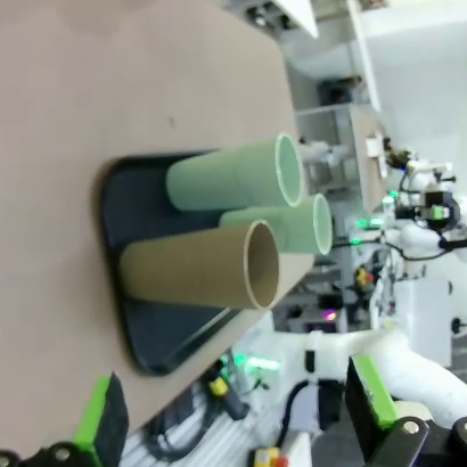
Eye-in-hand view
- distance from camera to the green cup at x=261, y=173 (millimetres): 457
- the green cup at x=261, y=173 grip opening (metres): 0.07
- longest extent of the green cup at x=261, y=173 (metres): 0.17
